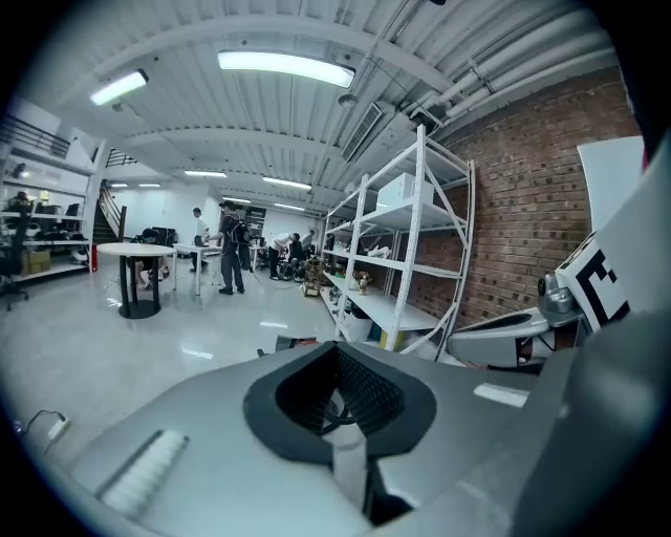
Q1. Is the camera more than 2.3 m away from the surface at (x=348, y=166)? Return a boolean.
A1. True

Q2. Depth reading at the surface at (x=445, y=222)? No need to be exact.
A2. ~1.2 m

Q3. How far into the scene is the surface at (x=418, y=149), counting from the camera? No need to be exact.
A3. ~0.8 m

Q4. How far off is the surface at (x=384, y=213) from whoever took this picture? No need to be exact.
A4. ~1.2 m

